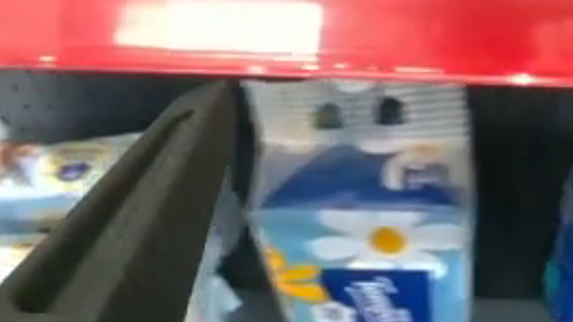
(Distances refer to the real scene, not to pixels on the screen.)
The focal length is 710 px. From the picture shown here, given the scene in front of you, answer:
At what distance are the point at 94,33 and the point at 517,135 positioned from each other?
0.51m

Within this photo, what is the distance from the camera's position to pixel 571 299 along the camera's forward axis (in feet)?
1.81

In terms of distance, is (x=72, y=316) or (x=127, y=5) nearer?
(x=72, y=316)

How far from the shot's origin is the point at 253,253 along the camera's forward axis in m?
0.68

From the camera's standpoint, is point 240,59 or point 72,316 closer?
point 72,316

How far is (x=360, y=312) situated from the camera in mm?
536

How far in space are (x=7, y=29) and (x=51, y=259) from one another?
212 mm

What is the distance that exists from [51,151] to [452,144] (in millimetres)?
365

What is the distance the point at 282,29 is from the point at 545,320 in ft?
1.43

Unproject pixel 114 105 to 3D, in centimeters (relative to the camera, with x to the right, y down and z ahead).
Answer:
(-17.2, -5.9, 80.5)

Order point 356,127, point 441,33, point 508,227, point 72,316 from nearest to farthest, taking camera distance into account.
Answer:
1. point 72,316
2. point 441,33
3. point 356,127
4. point 508,227

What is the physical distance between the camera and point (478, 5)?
23.9 cm

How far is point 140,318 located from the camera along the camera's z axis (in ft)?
0.31

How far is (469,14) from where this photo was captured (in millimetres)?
241

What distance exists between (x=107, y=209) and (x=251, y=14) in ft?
0.56

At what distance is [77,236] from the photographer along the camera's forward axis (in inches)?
3.74

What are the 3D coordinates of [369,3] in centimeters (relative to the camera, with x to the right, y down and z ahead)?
(2.9, -5.5, 24.8)

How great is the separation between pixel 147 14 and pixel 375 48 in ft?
0.27

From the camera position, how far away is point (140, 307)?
0.09 m

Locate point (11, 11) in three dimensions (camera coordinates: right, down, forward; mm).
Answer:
(-94, -53, 280)

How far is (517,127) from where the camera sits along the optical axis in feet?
2.29

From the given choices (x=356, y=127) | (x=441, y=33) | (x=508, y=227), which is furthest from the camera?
(x=508, y=227)

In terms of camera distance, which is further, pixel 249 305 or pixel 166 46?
pixel 249 305
